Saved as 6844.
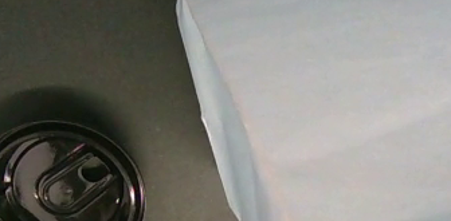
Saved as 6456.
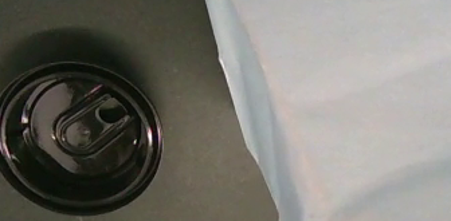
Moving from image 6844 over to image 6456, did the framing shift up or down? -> Down
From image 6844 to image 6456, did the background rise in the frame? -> Yes
